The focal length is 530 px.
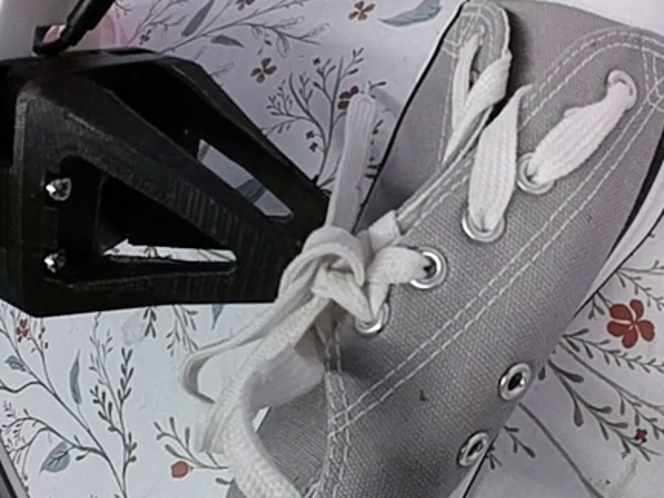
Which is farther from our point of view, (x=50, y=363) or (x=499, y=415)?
(x=50, y=363)

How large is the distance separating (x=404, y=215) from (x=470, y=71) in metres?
0.051

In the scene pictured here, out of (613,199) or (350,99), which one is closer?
(613,199)

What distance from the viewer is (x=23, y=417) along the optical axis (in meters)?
0.264

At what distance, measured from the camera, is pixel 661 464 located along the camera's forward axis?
4.60 inches

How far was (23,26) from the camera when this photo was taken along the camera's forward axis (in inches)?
5.02

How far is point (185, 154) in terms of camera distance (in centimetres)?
12.2

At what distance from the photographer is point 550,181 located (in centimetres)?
10.8

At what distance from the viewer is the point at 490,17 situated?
0.134 metres

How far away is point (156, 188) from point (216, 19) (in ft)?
0.665

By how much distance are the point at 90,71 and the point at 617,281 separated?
0.527 ft

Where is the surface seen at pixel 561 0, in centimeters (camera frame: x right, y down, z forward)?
(6.3, -6.9, 12.5)

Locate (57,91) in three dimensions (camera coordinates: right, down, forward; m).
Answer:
(-0.064, -0.038, 0.109)

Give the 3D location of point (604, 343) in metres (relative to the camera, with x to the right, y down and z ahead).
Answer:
(0.079, 0.026, 0.136)

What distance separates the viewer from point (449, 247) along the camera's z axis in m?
0.111

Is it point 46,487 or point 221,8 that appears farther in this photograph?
point 221,8

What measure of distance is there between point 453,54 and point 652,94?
63 millimetres

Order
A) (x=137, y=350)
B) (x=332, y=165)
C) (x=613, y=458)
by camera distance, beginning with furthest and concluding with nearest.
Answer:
(x=137, y=350), (x=332, y=165), (x=613, y=458)

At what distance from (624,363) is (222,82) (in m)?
0.219

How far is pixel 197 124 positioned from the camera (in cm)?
16.3

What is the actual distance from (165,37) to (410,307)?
0.268 meters

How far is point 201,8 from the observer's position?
0.292 metres

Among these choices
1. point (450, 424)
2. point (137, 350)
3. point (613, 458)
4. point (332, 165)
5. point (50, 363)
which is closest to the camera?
point (450, 424)
